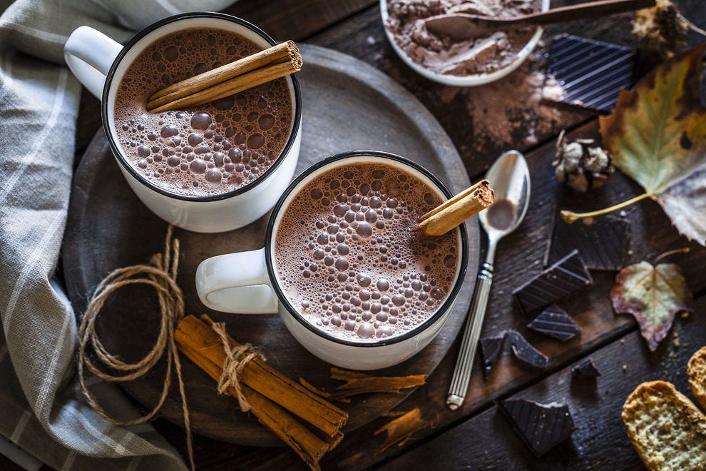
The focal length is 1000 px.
Operator: How far does the silver spoon at x=495, y=228 lie from the point of view of this shot?
Robot: 50.8 centimeters
Operator: For this image, determine the depth of the round wooden tray at x=142, y=233.
Robot: 49.1 centimeters
Operator: Estimate how far from the lens the cinnamon stick at x=263, y=378 is.
Robot: 46.8 centimeters
